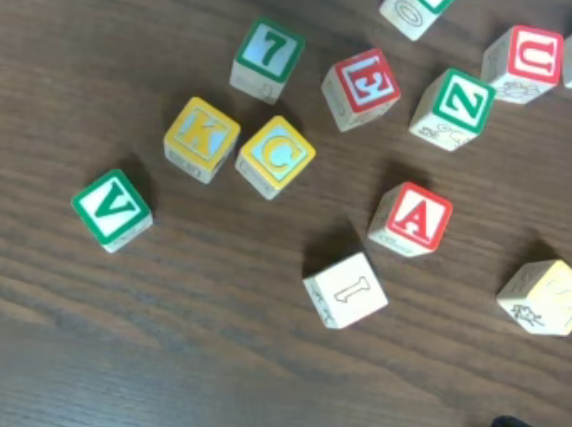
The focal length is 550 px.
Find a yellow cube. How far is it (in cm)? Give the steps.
Pixel: (202, 136)
Endpoints: (181, 169), (220, 112)
Size in the image = √((220 − 181)² + (169 − 112)²) = 69 px
Real size ≈ 3.6 cm
Depth = focal length × real size / size in the image = 550 × 3.6 / 69 = 28.7 cm
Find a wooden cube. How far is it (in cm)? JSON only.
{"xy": [549, 298], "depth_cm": 28.5}
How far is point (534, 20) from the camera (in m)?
0.334
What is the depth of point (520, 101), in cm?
32.5
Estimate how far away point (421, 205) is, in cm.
28.6
